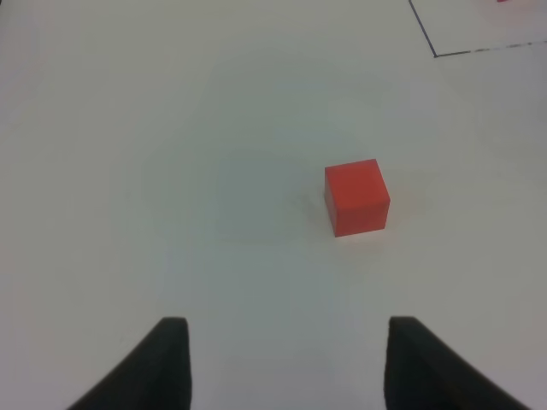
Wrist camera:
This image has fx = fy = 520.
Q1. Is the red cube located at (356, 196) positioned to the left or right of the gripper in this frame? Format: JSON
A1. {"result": "right"}

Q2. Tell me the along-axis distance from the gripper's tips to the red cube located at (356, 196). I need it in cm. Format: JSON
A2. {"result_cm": 23.4}

